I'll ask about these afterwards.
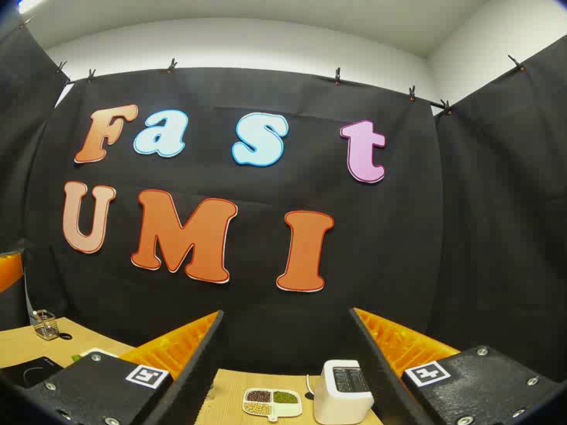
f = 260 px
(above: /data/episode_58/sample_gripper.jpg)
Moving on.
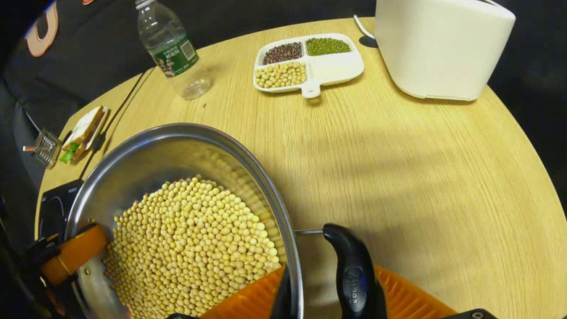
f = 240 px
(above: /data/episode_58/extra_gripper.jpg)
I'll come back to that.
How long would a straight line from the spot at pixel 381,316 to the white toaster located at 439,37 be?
Approximately 27.2 cm.

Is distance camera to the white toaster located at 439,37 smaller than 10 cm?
No.

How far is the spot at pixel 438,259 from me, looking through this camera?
Approximately 15.6 cm.

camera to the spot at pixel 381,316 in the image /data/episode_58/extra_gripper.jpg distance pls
Approximately 7.3 cm.

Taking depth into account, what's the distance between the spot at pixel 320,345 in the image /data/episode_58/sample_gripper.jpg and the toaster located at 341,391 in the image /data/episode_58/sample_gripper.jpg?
Approximately 31.2 cm.

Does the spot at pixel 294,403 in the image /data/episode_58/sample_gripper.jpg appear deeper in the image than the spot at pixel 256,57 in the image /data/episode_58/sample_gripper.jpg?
No.

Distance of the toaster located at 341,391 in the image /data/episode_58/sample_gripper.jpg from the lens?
Approximately 40.0 cm.

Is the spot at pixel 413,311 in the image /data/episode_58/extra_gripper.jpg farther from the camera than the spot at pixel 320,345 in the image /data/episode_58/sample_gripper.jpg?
No.

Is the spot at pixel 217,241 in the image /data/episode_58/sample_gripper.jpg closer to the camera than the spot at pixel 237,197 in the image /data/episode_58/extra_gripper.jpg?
No.

